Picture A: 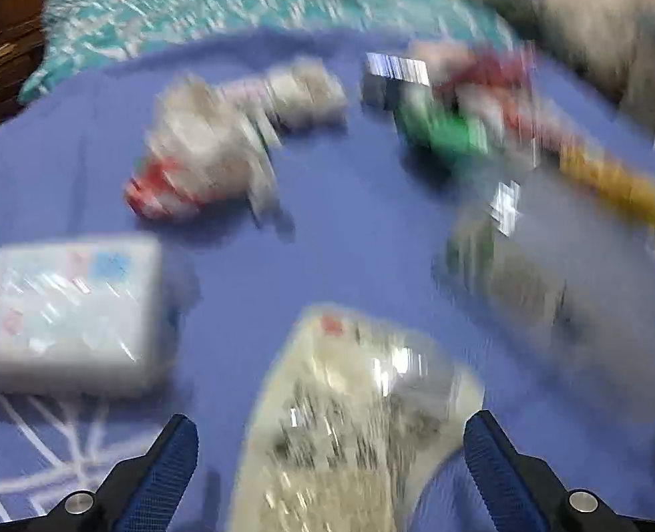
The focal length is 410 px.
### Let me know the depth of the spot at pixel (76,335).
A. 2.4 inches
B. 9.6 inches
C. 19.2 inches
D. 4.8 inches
D.

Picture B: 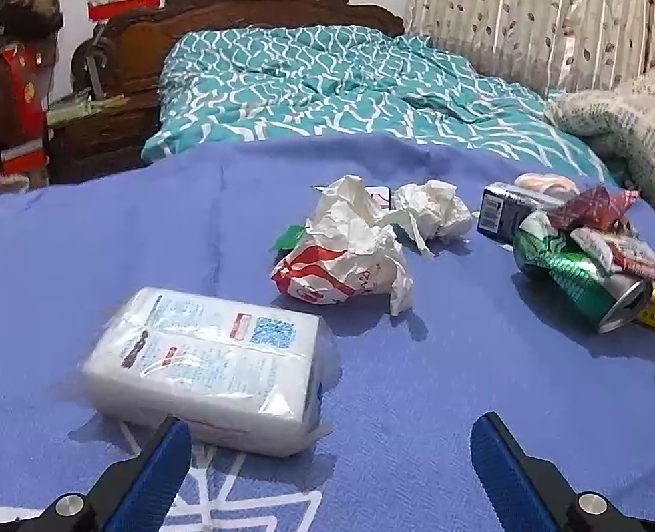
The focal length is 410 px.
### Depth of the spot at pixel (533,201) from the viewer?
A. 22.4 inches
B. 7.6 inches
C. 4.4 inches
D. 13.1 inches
D.

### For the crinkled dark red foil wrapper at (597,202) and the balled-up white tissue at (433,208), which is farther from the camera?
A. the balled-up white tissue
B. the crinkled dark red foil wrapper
A.

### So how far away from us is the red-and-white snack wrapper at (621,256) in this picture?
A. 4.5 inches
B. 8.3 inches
B.

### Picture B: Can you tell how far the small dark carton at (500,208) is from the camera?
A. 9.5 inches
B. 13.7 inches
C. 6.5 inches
B.

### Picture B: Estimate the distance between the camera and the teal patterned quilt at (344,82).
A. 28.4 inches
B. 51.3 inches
B.

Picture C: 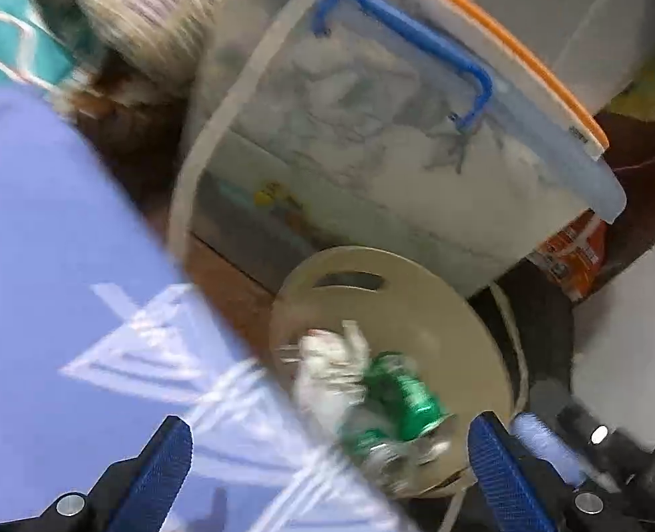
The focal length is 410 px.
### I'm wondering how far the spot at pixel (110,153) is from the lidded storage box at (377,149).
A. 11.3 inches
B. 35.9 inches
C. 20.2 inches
A.

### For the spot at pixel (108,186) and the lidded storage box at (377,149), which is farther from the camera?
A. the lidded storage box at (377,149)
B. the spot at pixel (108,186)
A.

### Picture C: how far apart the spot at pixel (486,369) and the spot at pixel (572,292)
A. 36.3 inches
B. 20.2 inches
A.

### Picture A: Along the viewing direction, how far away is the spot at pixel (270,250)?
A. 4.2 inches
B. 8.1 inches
B.

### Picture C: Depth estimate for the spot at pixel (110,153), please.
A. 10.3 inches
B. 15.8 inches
B.

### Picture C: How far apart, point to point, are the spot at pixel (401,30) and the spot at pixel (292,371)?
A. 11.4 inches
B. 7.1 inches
A.

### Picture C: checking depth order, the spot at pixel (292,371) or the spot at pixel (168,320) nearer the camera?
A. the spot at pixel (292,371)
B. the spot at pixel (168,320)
B.

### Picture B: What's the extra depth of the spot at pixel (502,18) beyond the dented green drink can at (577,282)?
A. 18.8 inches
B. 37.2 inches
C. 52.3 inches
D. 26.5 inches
C.

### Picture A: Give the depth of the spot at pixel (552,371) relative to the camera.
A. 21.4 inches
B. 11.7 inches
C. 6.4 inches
C.

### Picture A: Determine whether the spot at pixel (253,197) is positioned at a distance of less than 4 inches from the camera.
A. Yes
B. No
B.

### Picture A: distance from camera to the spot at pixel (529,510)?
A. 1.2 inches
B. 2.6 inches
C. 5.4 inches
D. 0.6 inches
B.

